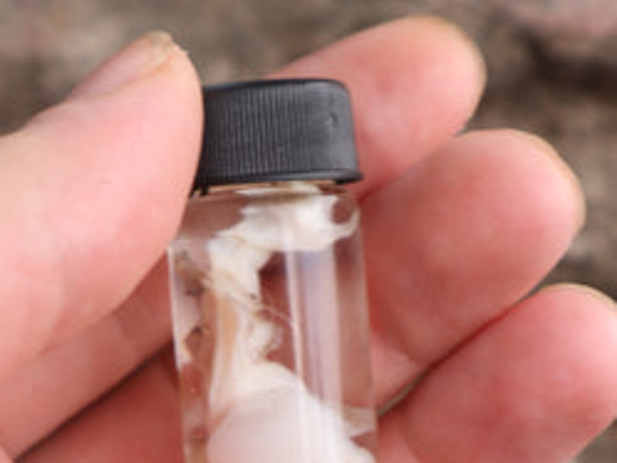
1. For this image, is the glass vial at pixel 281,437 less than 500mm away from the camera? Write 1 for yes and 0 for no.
1
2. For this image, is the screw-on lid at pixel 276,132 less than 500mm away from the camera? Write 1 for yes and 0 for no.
1
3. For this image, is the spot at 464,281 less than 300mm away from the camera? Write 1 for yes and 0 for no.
1
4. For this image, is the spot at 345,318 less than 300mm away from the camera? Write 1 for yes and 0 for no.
1
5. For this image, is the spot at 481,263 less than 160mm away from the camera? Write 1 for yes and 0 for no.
0
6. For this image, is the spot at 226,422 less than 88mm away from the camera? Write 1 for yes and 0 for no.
0
